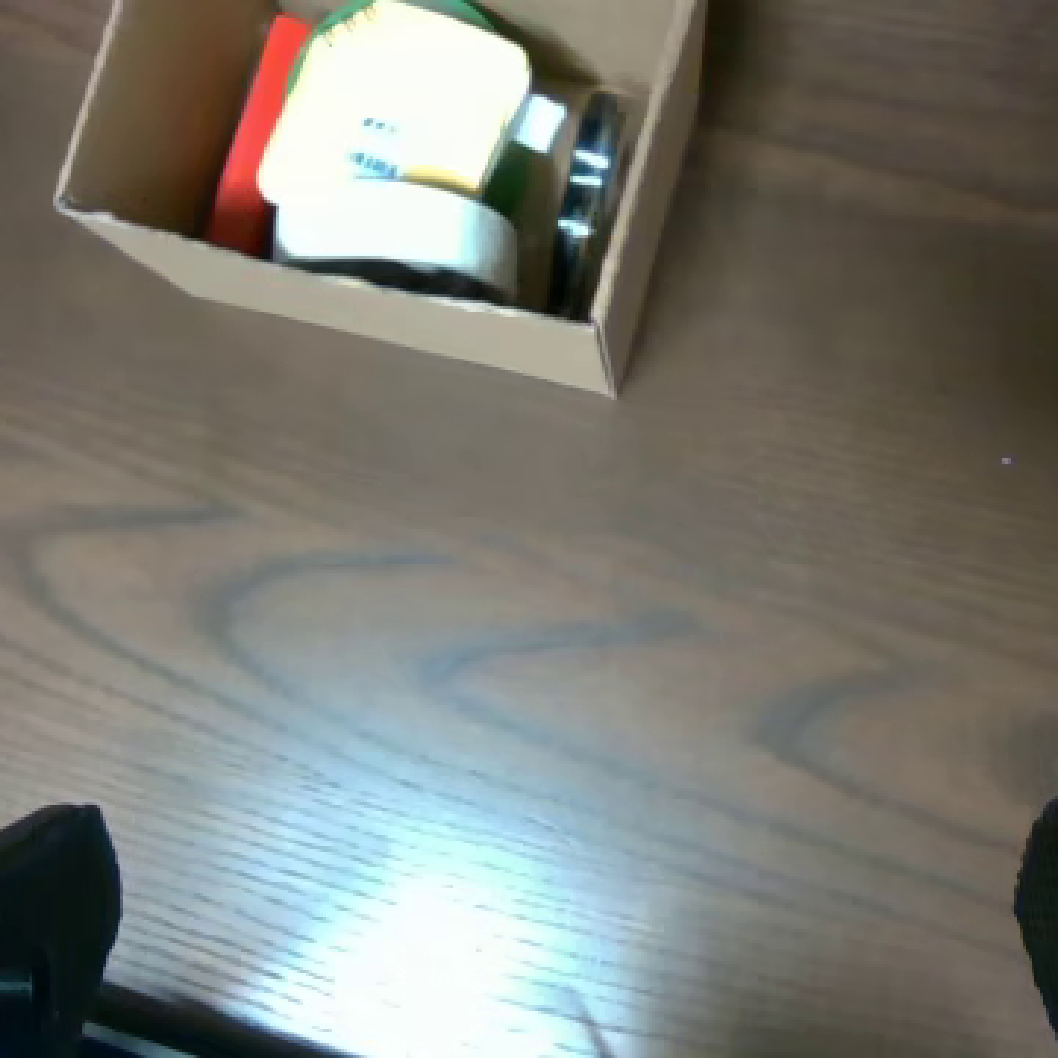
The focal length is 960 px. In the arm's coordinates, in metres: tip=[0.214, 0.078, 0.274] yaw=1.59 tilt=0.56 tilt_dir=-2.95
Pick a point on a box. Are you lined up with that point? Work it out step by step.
Box: at (180, 45)
Where the gripper would land: (639, 703)
Error right in the picture ≈ -0.165 m
Error up in the picture ≈ 0.240 m
Picture right, in the arm's axes = (cos(yaw), sin(yaw)) = (cos(1.59), sin(1.59)) = (-0.019, 1.000)
Picture up, in the arm's axes = (-sin(yaw), cos(yaw)) = (-1.000, -0.019)
Move = error right × picture right + error up × picture up = -0.165 × (-0.019, 1.000) + 0.240 × (-1.000, -0.019) = (-0.237, -0.170) m
Goal = tip + move = (0.214, 0.078) + (-0.237, -0.170) = (-0.023, -0.092) m
Length of the move = √((-0.237)² + (-0.170)²) = 0.292 m
Lined up (within 0.02 m)? 0.292 ≥ 0.02, so no
